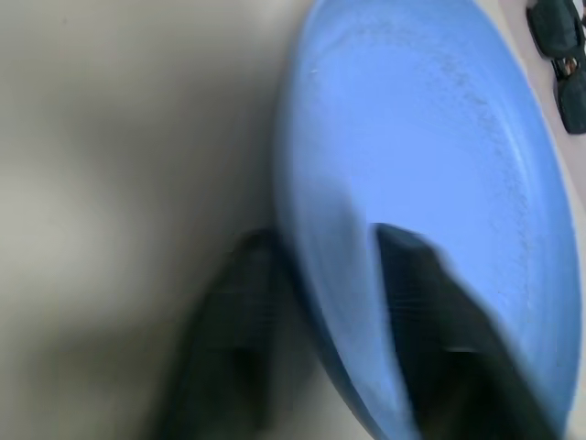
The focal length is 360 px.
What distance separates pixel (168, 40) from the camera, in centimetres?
9.9 centimetres

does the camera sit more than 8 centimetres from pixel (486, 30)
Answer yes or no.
Yes

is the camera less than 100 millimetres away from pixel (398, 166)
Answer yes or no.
No

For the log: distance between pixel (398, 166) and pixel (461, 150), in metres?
0.057 metres

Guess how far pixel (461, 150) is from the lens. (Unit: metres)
0.182 metres

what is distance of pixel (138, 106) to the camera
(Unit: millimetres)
90 millimetres

